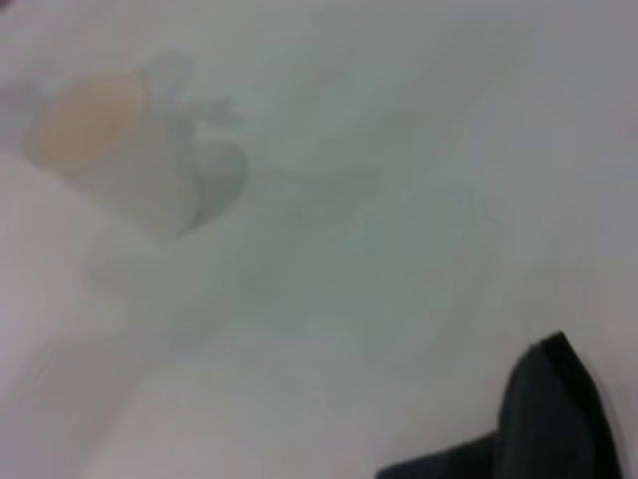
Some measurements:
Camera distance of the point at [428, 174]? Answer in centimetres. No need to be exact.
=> 33 centimetres
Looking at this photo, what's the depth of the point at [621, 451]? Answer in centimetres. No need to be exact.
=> 22 centimetres
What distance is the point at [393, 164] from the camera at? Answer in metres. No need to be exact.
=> 0.34 metres
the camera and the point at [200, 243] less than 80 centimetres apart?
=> yes
